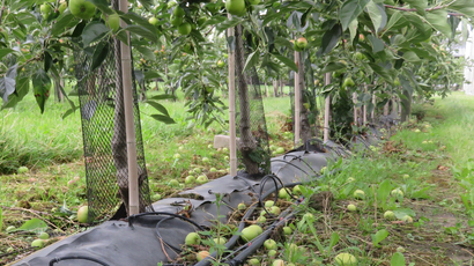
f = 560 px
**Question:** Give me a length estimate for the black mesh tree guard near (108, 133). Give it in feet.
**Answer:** 1.9 ft

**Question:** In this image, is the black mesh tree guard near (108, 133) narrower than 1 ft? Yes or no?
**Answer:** yes

